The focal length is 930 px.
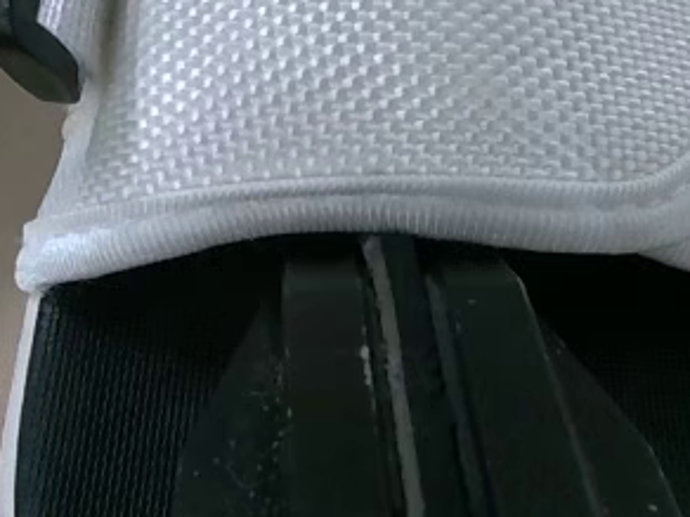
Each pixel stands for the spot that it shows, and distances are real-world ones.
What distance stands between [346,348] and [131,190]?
0.029 metres

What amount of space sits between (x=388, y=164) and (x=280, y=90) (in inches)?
0.48

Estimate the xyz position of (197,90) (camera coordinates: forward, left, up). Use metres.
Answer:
(0.085, 0.014, 0.016)

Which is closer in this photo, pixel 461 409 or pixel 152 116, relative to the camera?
pixel 461 409

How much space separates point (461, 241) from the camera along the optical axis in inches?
3.13

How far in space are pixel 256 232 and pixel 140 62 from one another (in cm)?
2.2

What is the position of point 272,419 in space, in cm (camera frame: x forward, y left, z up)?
(6.4, 0.5, -1.1)

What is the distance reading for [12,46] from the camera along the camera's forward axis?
8.3cm

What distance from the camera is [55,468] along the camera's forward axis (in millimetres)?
92

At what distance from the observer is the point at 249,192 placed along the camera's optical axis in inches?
3.17

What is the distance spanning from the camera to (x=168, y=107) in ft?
0.281

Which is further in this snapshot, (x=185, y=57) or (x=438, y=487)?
(x=185, y=57)

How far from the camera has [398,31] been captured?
0.270 feet

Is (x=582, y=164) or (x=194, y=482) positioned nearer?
(x=194, y=482)

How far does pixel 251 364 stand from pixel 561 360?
0.92 inches

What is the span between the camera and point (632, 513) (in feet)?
0.203

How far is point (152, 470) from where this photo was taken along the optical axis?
0.091m

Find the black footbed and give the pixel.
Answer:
(679,444)
